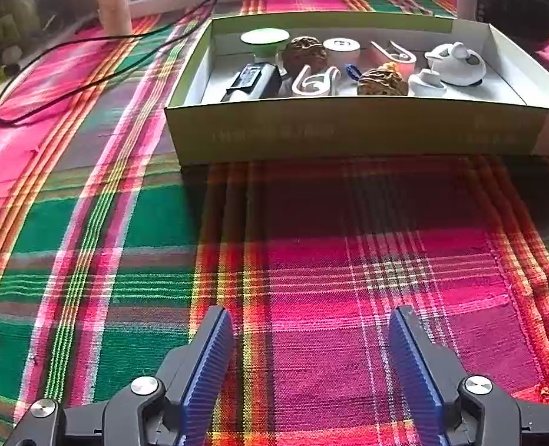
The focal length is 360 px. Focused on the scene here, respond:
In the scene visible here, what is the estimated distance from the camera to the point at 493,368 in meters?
0.10

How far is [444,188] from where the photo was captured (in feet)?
0.54

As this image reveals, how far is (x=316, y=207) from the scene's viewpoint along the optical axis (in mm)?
162

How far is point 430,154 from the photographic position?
179 mm

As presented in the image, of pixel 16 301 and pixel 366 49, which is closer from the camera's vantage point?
pixel 16 301

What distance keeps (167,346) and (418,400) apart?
8.8 cm

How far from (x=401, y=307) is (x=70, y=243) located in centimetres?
15.2

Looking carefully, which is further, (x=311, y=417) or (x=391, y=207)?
(x=391, y=207)

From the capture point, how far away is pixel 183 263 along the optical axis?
0.484 feet

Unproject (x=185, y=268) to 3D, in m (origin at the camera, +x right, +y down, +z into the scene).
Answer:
(-0.037, 0.019, 0.146)

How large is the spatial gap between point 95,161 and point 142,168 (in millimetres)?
40

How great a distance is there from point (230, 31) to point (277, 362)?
0.25 metres

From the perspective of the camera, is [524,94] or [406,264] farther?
[524,94]

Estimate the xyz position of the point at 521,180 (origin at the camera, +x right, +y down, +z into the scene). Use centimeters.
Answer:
(13.3, -2.3, 16.3)

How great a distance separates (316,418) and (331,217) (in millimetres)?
85

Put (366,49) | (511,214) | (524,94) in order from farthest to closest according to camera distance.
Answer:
(366,49) > (524,94) > (511,214)

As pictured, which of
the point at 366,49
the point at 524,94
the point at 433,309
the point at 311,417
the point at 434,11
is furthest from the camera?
the point at 434,11

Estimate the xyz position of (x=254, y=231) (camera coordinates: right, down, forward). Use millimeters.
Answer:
(-8, 4, 156)

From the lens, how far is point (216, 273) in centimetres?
14.3

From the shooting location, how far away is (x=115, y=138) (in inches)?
8.47

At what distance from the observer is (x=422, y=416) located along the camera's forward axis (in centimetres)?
7.3

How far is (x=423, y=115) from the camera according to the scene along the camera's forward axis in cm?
15.9

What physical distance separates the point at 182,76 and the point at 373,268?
0.14 metres
